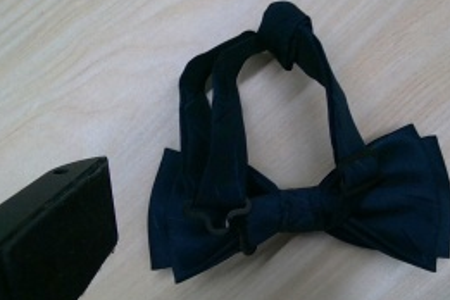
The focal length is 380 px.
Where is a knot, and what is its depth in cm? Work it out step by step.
Pixel: (283, 18)
Endpoints: (271, 51), (295, 7)
Size in pixels = sqrt((295 - 271)**2 + (51 - 7)**2) = 50 px
Physical size ~ 1.8 cm
Depth = focal length * physical size / size in pixels = 380 * 1.8 / 50 = 13.7 cm
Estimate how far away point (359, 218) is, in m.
0.14
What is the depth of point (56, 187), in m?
0.08
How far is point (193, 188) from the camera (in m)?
0.13
